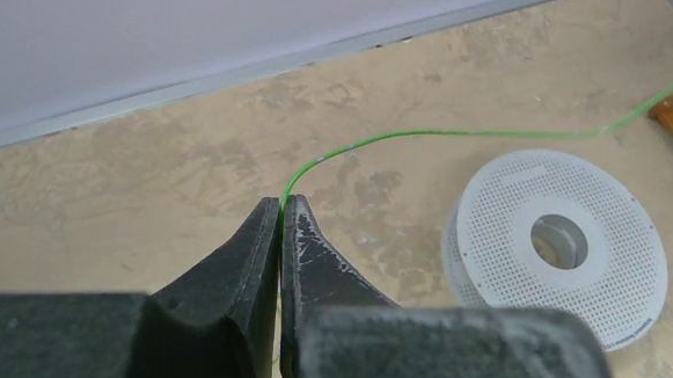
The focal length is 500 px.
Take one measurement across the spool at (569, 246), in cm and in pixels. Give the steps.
Physical size ≈ 20.1 cm
Edge pixels: (456, 211), (666, 276)
Apparent size = √((666 - 456)² + (276 - 211)²) = 220 px
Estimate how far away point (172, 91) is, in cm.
64.0
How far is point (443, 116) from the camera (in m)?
0.63
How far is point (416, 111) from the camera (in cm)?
62.8
